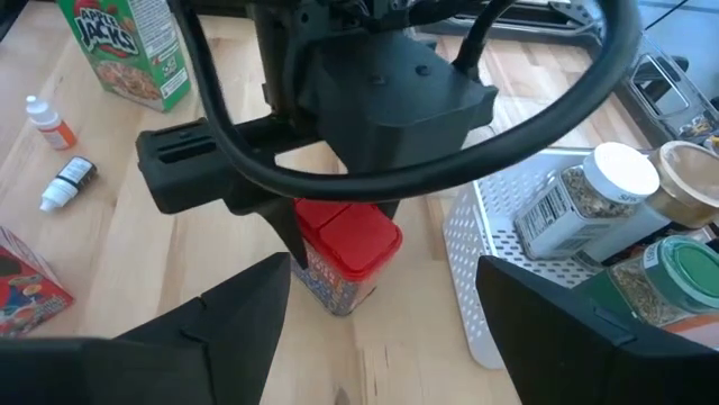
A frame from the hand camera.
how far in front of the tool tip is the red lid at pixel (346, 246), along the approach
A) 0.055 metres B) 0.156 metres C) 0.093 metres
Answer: C
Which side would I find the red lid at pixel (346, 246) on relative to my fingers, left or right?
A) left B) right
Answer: A
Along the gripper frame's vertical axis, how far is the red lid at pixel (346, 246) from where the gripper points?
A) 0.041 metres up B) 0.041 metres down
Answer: B
